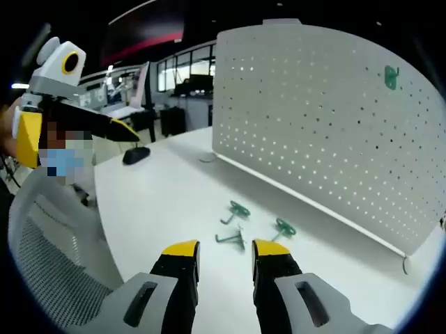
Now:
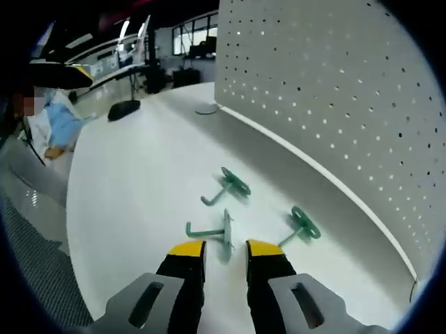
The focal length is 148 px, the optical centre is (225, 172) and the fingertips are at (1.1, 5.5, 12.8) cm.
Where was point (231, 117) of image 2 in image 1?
[230, 164]
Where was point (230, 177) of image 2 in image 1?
[236, 206]
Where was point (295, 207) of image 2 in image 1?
[279, 218]
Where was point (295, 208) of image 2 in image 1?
[279, 219]
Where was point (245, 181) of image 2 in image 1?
[247, 207]
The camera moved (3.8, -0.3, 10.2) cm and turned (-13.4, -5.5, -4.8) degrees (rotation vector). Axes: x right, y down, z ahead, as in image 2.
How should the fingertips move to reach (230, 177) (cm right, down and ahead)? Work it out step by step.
Match in image 1: (236, 206)
Lens distortion: small
Corrected for the turn = (236, 206) rotated by (13.4, 5.5, 4.8) degrees = (249, 172)
Disparity in x = 249 - 230 = 19 px
Pixels from centre = 249 - 225 = 24 px
Depth = (focal length · move right - pixels from centre · move ahead) / disparity = (148 · 3.8 - 24 · 10.2) / 19 = (562.4 - 244.8) / 19 = 317.6 / 19 = 16.7 cm
Right of the camera = (x - centre x) · depth / focal length = (230 - 225) · 16.7 / 148 = 0.6 cm
Down from the camera = (y - centre y) · depth / focal length = (177 - 172) · 16.7 / 148 = 0.6 cm
From the fingertips = (right, down, depth) - fingertips = (0.6, 0.6, 16.7) - (1.1, 5.5, 12.8) = (-0.5, -4.9, 3.9) cm
Would closing now pinch that exact spot? no
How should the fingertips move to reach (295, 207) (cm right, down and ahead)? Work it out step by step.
Match in image 1: (279, 218)
Lens distortion: too large to triangulate
Depth ≈ 13.6 cm
Right of the camera ≈ 7.2 cm
Down from the camera ≈ 3.6 cm
From the fingertips = (right, down, depth) - fingertips = (7.2, 3.6, 13.6) - (1.1, 5.5, 12.8) = (6.1, -1.9, 0.8) cm
Would closing now pinch that exact spot? no
